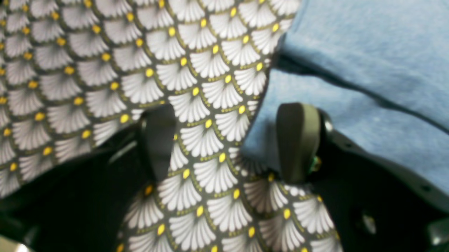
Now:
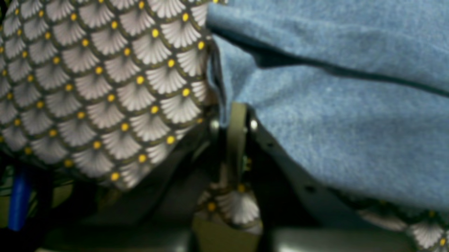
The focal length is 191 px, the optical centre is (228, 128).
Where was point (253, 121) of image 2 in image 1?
moved
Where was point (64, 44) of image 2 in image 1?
out of view
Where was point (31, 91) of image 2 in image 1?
out of view
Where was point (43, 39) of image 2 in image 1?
out of view
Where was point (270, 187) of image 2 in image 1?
on the gripper
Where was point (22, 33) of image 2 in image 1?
out of view
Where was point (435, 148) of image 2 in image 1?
out of view
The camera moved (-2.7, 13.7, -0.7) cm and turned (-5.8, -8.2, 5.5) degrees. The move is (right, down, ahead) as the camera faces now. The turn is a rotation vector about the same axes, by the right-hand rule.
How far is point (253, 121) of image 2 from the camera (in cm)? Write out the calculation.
In image 1: it moved, so can't triangulate
Estimated depth: about 9.8 cm
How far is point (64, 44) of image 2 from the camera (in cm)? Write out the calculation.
In image 1: out of view, so can't triangulate
Estimated depth: about 16.5 cm
